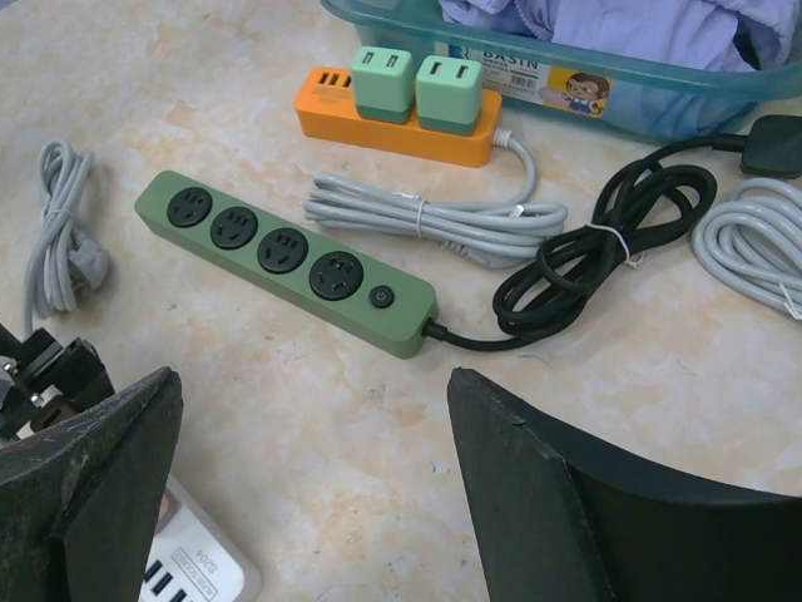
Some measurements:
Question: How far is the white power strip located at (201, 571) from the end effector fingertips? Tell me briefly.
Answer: Roughly 20.5 cm.

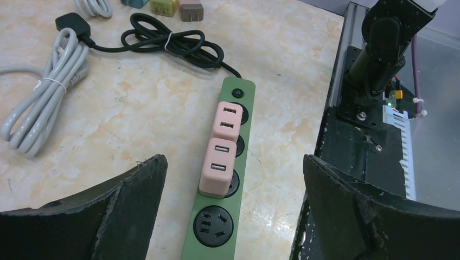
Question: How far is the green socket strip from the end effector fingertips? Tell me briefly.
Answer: Roughly 18.1 cm.

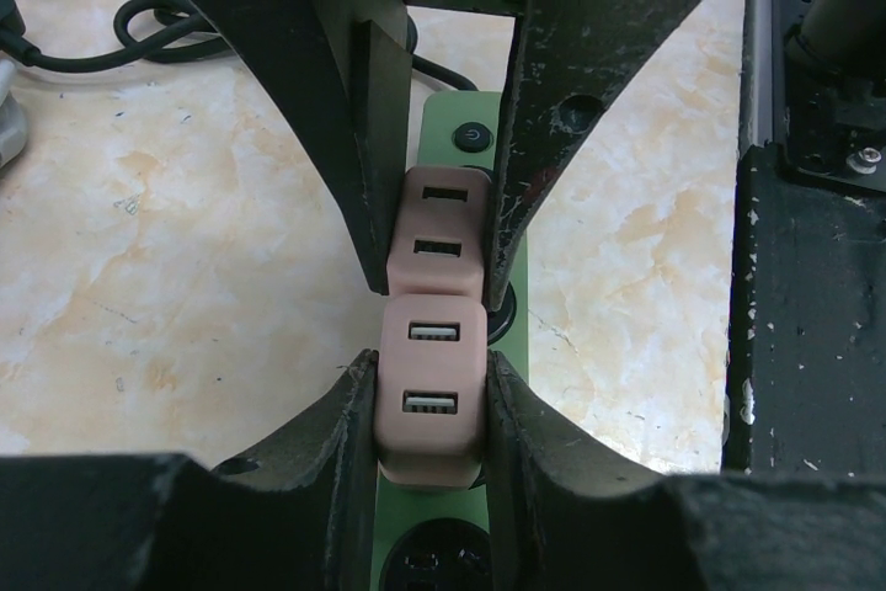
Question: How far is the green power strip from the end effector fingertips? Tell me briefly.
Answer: Roughly 4.2 cm.

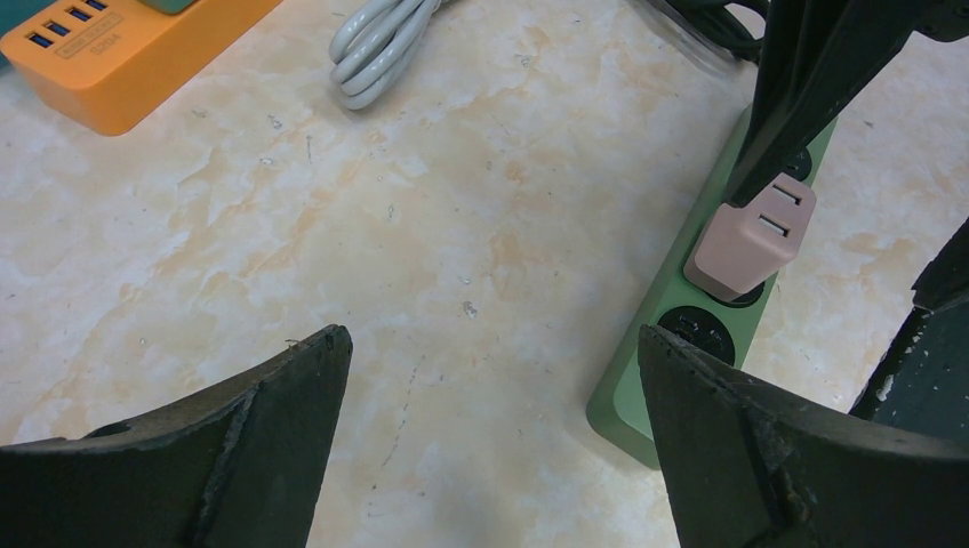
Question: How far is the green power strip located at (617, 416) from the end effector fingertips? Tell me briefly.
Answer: Roughly 7.8 cm.

